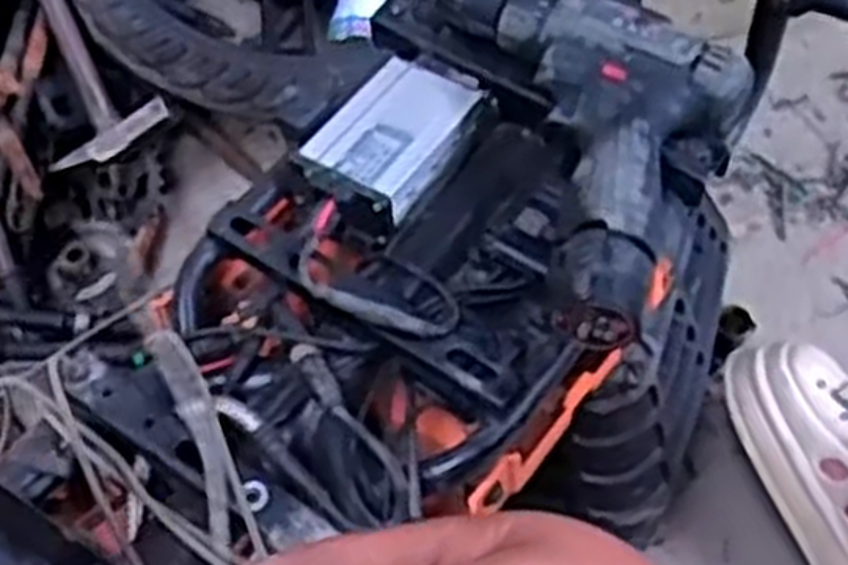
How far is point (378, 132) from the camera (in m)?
0.717
